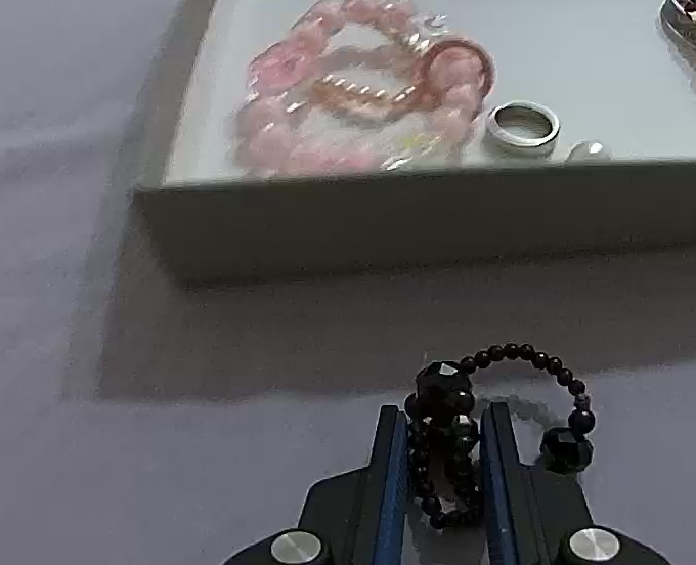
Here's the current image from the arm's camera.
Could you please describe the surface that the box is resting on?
A plain, pale greyish-purple surface.
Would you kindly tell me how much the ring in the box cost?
I'm afraid the photo can't show how much the ring cost.
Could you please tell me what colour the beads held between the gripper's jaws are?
The beads between the gripper's jaws are black.
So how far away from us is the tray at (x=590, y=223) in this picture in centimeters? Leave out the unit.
14.3
